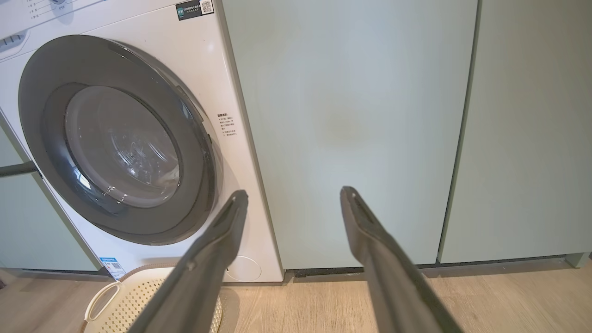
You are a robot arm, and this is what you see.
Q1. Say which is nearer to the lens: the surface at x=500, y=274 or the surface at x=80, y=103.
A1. the surface at x=80, y=103

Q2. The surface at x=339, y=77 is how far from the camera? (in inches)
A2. 15.6 inches

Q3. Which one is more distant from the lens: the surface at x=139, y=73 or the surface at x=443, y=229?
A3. the surface at x=443, y=229

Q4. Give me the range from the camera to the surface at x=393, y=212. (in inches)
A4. 20.4 inches

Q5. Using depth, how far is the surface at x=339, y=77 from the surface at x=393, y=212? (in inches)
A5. 12.9 inches

